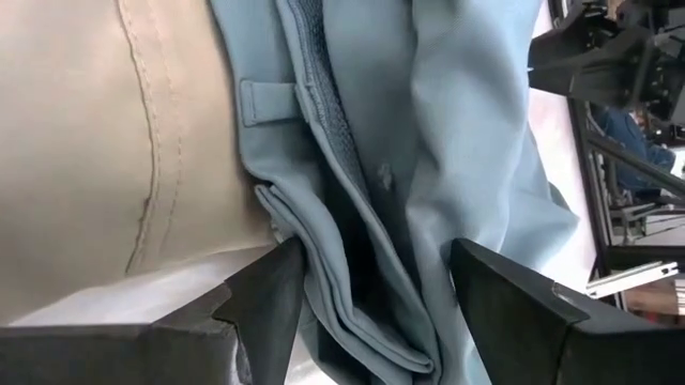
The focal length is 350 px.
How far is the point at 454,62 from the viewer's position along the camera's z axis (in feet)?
0.35

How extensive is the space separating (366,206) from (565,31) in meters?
0.33

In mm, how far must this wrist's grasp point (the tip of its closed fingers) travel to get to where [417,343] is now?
31

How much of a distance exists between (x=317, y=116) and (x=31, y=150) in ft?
0.27

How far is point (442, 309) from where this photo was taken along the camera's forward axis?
0.341 feet

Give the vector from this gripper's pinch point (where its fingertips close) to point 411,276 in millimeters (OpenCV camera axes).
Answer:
(12, 8, 5)

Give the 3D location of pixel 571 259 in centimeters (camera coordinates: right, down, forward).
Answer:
(34.0, 9.6, 51.7)

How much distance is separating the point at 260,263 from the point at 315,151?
62 mm

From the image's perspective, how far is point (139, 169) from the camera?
0.10m

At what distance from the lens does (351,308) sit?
0.333 feet

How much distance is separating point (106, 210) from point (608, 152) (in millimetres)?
685

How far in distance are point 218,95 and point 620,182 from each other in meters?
2.62

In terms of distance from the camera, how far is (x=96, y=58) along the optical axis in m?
0.10

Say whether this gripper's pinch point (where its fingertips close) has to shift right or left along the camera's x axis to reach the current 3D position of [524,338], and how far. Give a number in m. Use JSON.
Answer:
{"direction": "right", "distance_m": 0.026}

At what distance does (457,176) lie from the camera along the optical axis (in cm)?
10.7

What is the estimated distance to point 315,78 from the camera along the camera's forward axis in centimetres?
12.3

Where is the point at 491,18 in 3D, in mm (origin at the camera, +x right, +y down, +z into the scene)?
(45, -54, 105)

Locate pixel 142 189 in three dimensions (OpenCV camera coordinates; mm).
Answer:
(-62, -2, 106)

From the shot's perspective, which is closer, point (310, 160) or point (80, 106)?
point (80, 106)

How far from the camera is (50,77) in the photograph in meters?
0.09

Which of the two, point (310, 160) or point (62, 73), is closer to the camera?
point (62, 73)

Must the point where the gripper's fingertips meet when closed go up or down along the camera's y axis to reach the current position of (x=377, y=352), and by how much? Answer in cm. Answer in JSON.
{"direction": "down", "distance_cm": 2.9}

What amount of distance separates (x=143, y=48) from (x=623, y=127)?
2.53 m

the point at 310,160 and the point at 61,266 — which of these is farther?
the point at 310,160

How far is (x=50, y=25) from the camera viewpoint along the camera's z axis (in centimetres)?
9.4
